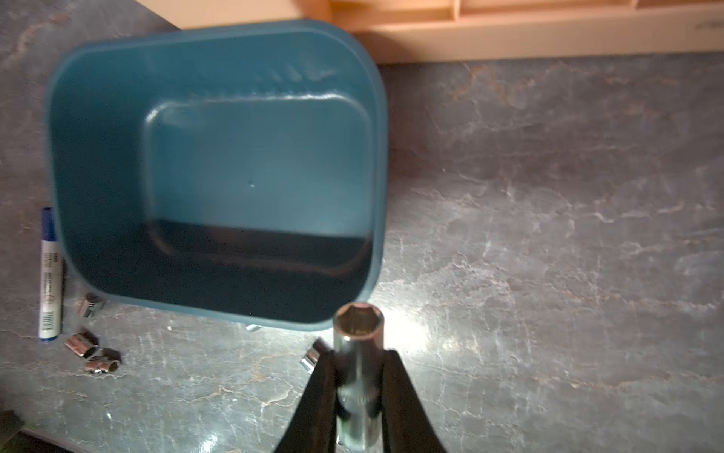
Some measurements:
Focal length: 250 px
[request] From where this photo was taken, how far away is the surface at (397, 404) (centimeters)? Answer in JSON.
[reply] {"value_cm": 6.8}
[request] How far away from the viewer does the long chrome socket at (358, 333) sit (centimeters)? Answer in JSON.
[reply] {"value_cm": 8.2}
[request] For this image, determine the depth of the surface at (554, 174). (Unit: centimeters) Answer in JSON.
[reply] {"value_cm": 17.6}
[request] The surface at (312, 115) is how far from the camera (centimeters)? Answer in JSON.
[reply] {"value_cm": 20.2}
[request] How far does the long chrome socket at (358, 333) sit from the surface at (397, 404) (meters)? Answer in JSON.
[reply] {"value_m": 0.021}
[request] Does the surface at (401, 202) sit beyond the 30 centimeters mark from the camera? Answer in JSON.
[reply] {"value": false}
